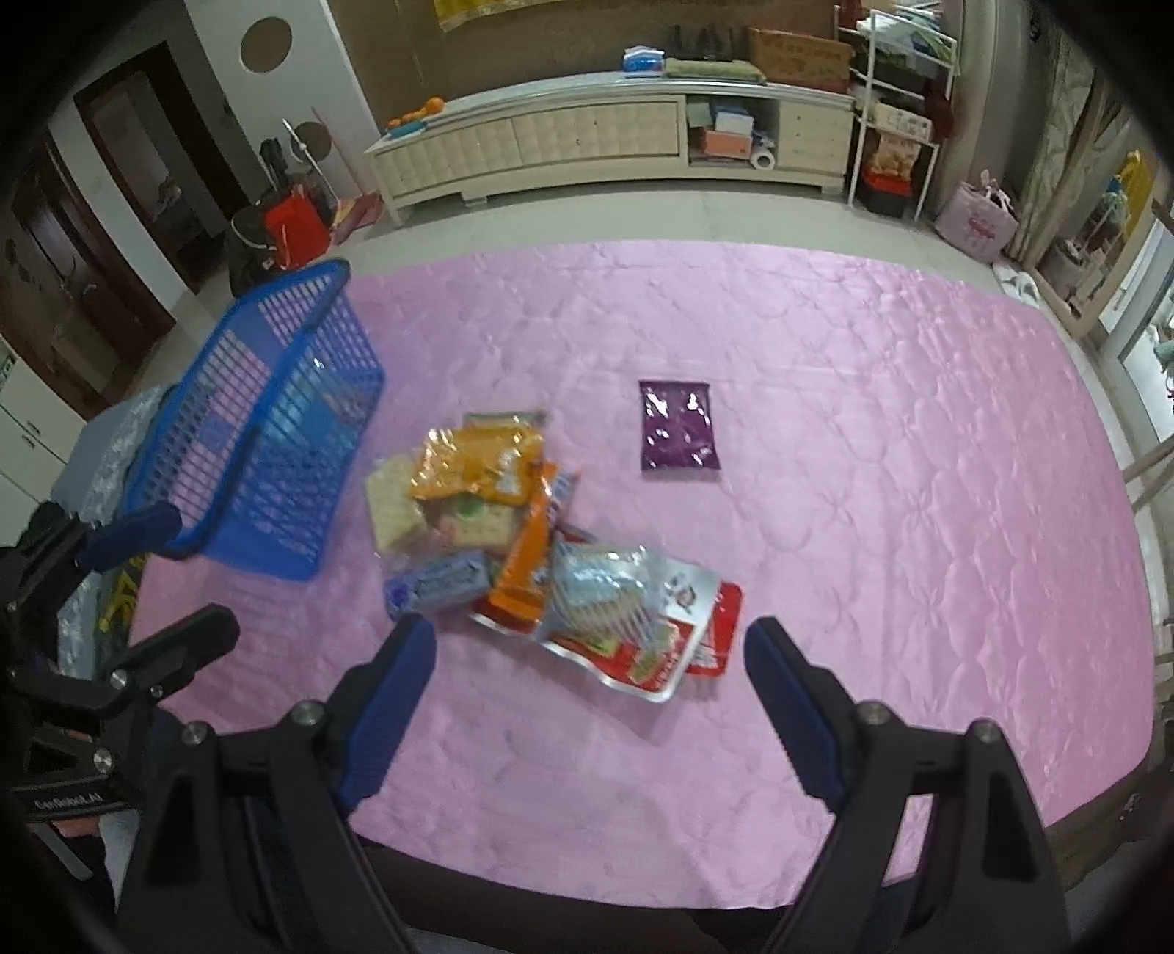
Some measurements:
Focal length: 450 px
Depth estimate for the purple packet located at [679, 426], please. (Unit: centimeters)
31.3 centimeters.
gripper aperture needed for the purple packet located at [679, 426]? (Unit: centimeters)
5.1 centimeters.
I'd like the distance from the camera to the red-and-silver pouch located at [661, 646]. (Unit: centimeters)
23.8 centimeters.
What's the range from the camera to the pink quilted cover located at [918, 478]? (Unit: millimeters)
271 millimeters.
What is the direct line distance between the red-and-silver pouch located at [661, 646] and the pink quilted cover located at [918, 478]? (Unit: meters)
0.230 meters.
